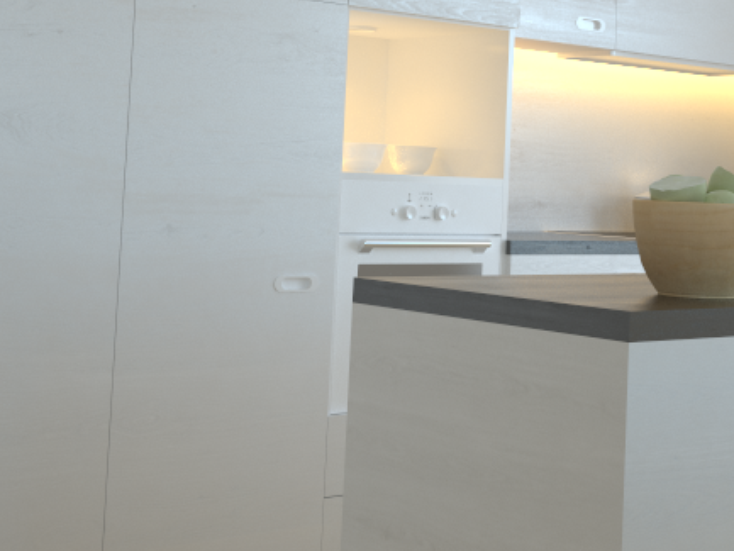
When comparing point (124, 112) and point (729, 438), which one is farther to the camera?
point (124, 112)

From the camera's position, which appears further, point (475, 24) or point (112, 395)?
point (475, 24)

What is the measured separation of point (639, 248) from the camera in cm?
225

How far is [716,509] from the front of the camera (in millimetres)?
2062

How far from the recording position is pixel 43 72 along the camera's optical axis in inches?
132

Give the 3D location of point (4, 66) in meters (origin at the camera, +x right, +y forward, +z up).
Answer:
(-0.78, 3.30, 0.45)

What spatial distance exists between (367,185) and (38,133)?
36.3 inches

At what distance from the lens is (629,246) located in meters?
4.52

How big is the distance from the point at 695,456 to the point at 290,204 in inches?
74.8

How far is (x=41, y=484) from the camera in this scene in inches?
136

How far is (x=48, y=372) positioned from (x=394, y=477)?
4.36ft

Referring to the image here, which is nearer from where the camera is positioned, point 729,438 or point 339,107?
point 729,438

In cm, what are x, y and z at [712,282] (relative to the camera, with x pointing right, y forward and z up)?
(51, 218, -1)

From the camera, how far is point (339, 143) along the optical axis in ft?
12.6

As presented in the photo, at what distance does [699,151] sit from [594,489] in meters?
3.77

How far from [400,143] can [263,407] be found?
45.1 inches

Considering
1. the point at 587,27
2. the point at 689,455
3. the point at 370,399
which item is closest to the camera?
the point at 689,455

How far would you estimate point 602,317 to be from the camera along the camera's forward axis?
197cm

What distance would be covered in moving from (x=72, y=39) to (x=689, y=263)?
1730 mm

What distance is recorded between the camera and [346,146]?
167 inches

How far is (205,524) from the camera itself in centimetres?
371

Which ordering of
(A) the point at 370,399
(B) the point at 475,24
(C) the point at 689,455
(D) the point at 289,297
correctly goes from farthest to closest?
1. (B) the point at 475,24
2. (D) the point at 289,297
3. (A) the point at 370,399
4. (C) the point at 689,455

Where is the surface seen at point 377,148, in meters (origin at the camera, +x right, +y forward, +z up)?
(0.03, 4.24, 0.36)
